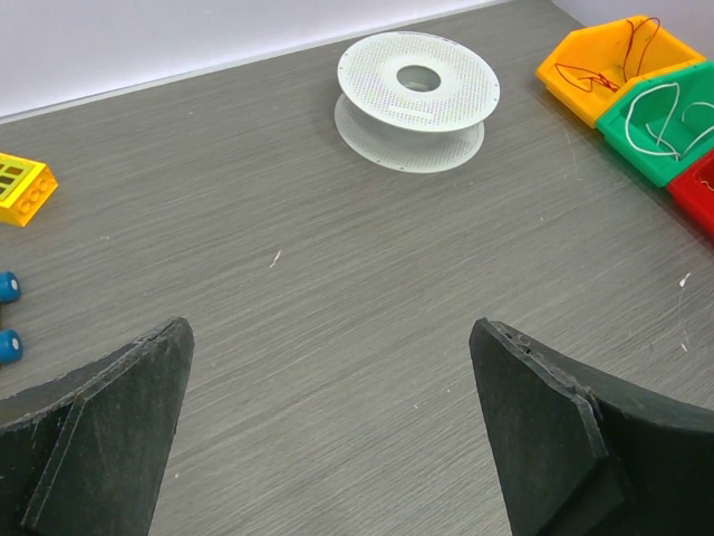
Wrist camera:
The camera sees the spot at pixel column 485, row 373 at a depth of 14 centimeters.
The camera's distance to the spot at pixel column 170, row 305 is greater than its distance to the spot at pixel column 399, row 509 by 8 centimeters.
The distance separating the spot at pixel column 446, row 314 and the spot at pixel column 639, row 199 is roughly 32 centimeters.
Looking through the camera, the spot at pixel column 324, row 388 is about 43 centimeters away.
